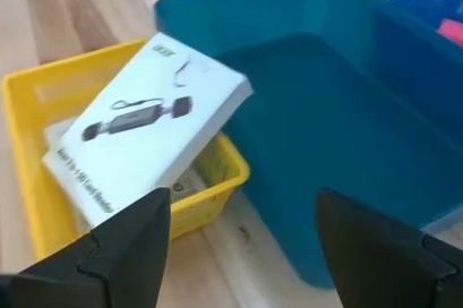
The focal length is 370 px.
To bring the white box at (x=159, y=112) to the middle of the view, should the viewport pan left or right?
1: left 2: right
=> 1
If the image were mirrored left to right before planning, on which side, right or left, would the blue bin at (x=383, y=118) appear?
1: right 2: left
=> 2
